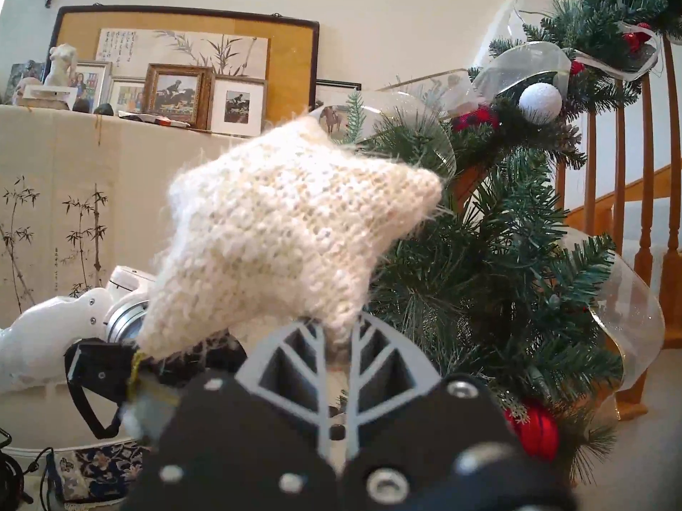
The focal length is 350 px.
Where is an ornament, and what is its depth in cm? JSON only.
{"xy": [541, 99], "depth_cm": 53.0}
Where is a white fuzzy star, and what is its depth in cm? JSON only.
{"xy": [283, 224], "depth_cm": 11.6}
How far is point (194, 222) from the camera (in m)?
0.117
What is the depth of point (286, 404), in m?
0.072
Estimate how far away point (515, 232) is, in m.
0.295
